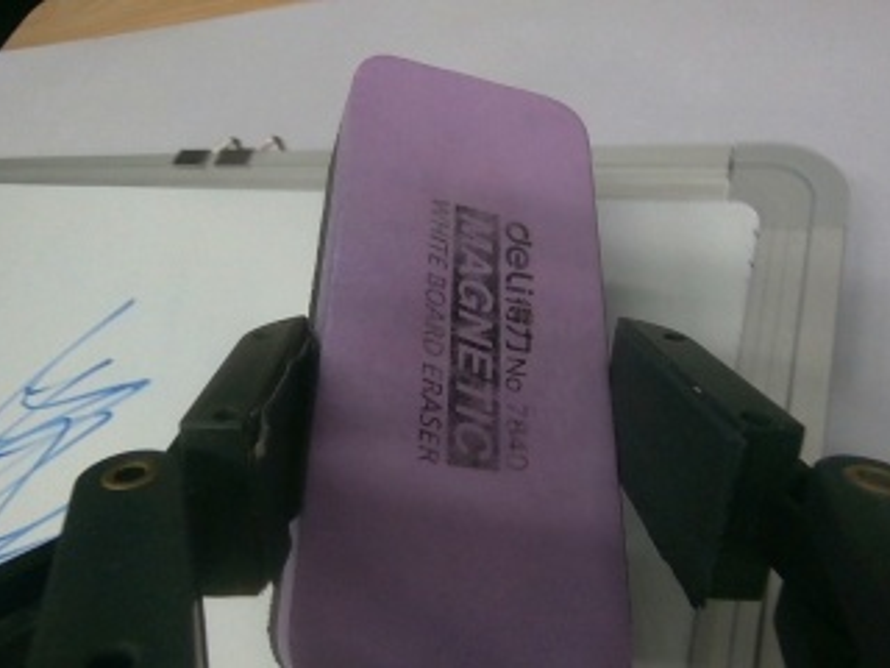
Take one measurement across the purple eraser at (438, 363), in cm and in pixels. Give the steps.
Physical size ≈ 4.5 cm
Endpoints: (321, 363), (604, 363)
Size in the image = 604 − 321 = 283 px
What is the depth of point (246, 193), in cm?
23.1
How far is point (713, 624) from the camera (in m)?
0.11
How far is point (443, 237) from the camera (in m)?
0.10
